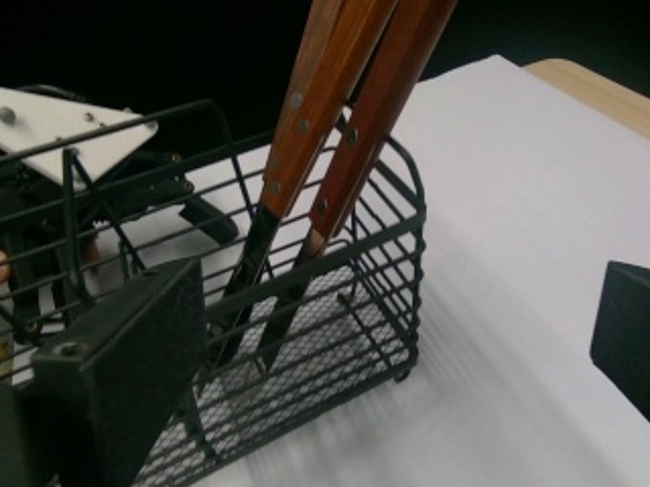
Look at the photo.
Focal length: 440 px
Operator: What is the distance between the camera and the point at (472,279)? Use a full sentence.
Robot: Judging by eye, the point at (472,279) is 28.5 centimetres from the camera.
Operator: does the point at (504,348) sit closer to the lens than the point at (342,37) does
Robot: nope
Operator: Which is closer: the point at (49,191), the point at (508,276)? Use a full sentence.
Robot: Of the point at (49,191) and the point at (508,276), the lower depth value goes to the point at (49,191).
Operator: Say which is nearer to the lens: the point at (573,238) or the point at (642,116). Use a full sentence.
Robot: Of the two, the point at (573,238) and the point at (642,116), the one nearest the camera is the point at (573,238).
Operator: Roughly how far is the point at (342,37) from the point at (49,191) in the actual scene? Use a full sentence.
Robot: The segment joining the point at (342,37) and the point at (49,191) has a length of 17.4 centimetres.
